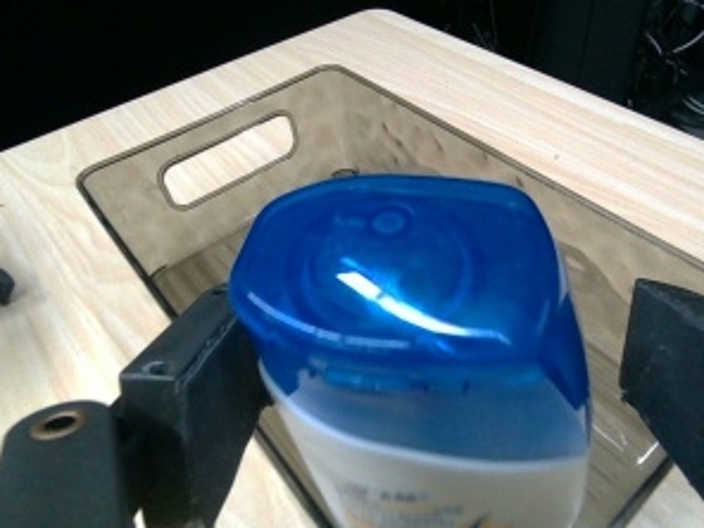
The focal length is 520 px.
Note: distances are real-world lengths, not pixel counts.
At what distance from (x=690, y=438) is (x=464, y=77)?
403 mm

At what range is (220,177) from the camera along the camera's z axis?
0.38m

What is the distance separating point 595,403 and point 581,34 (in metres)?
1.16

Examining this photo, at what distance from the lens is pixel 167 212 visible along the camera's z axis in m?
0.30

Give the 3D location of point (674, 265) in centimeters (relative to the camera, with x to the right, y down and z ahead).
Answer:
(11.9, 0.0, 18.1)

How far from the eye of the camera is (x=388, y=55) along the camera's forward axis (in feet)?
1.55

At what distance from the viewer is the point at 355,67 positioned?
0.47 metres

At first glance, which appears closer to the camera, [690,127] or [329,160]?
[329,160]

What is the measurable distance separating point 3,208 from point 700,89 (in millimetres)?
1644

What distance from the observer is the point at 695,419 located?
0.07 metres

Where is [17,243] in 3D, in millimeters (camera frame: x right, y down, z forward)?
(-216, -13, 355)

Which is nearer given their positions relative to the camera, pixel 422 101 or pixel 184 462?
pixel 184 462

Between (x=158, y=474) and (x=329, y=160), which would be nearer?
(x=158, y=474)

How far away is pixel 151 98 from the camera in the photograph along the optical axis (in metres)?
0.47

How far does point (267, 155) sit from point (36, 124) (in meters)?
0.53

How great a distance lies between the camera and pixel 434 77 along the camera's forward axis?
0.44 metres

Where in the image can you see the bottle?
[417, 376]

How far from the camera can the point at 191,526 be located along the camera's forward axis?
0.07 metres
